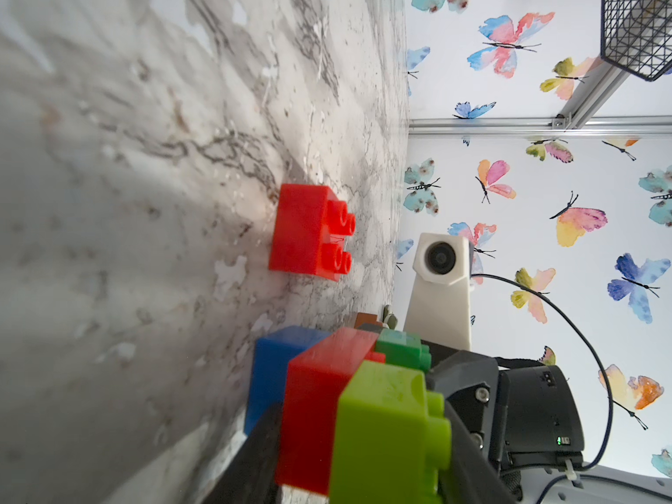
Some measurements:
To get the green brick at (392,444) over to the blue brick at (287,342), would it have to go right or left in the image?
Left
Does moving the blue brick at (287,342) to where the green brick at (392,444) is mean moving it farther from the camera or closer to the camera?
Closer
